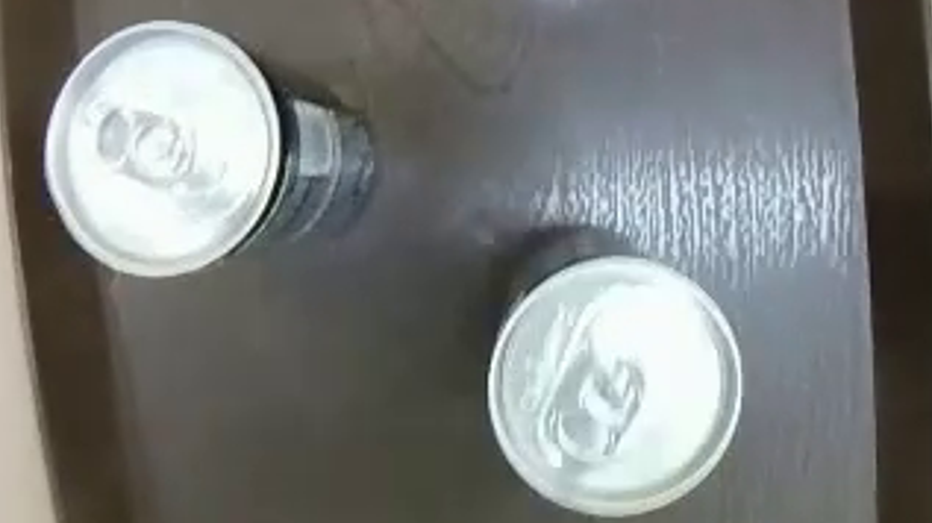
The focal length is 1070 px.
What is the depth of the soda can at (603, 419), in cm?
22.1
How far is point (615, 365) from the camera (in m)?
0.214
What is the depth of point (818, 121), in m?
0.324
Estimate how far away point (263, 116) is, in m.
0.204
